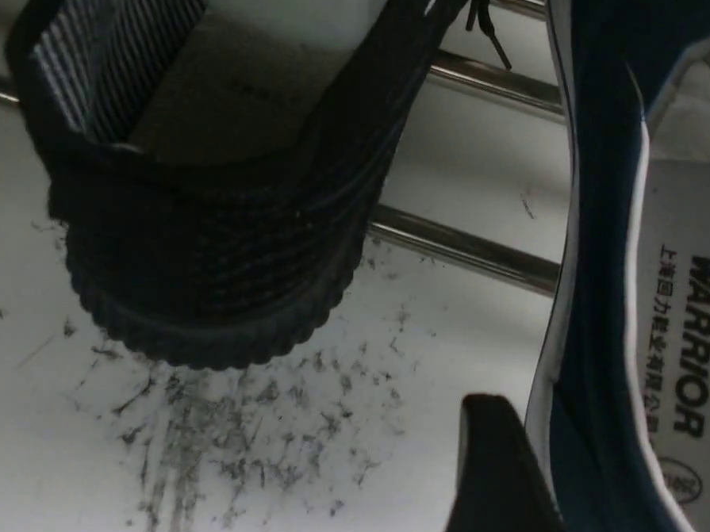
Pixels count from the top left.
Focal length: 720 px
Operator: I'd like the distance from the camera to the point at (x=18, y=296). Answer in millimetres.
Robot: ~297 millimetres
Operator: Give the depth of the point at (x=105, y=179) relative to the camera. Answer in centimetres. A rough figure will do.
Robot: ~14 centimetres
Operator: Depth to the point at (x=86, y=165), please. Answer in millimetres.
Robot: ~143 millimetres
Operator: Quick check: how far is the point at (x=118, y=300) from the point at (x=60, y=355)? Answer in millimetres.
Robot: ~122 millimetres
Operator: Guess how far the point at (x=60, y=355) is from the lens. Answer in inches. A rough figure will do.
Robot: ~11 inches
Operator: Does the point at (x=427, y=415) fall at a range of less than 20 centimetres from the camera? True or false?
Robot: false
